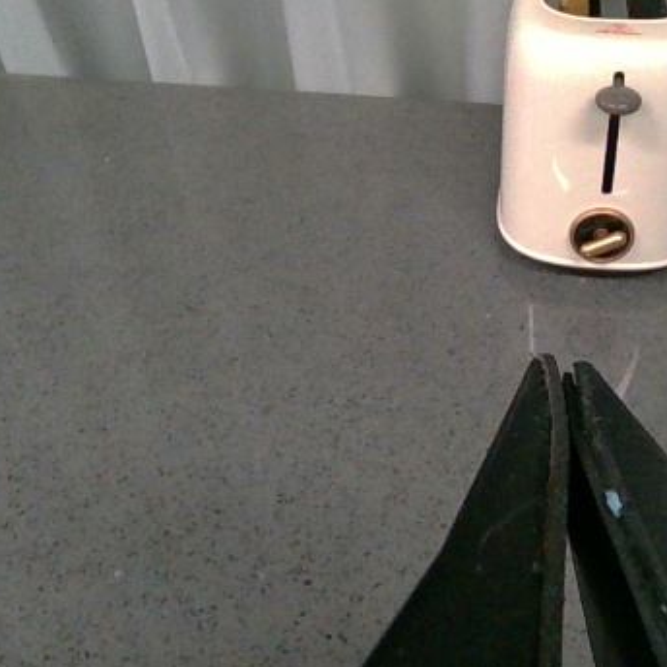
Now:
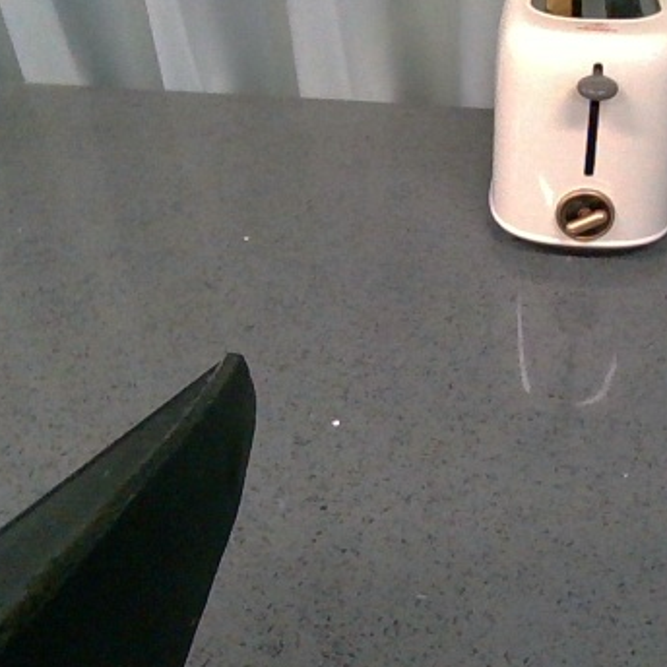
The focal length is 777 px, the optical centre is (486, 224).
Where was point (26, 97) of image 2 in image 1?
[5, 90]
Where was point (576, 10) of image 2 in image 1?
[594, 7]
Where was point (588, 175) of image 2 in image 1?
[606, 193]
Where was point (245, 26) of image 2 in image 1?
[237, 15]
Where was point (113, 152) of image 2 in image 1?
[95, 152]
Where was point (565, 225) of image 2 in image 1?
[579, 247]
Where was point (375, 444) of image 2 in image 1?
[366, 504]
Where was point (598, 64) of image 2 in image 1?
[619, 73]
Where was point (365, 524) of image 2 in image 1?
[353, 604]
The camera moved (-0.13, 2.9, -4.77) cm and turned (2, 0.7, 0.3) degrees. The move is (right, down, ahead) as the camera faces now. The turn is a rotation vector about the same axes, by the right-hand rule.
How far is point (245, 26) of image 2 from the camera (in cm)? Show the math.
In image 1: (237, 15)
Lens distortion: small
Without the rotation = (237, 15) rotated by (-2, -0.7, -0.3) degrees = (228, 44)
Shift in y = 44 − 26 = 18 px
Pixels from centre = 44 − 224 = -180 px
Depth = (focal length × move down − pixels from centre × move ahead) / shift = (777 × 2.9 − (-180) × (-4.77)) / 18 = (2253.3 − 858.6) / 18 = 1394.7 / 18 = 77.5 cm
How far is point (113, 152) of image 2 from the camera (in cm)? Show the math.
In image 1: (95, 152)
Lens distortion: small
Without the rotation = (95, 152) rotated by (-2, -0.7, -0.3) degrees = (84, 181)
Shift in x = 84 − 113 = -29 px
Pixels from centre = 84 − 486 = -402 px
Depth = (focal length × move right − pixels from centre × move ahead) / shift = (777 × (-0.13) − (-402) × (-4.77)) / (-29) = (-101.01 − 1917.54) / (-29) = -2018.55 / (-29) = 69.6 cm
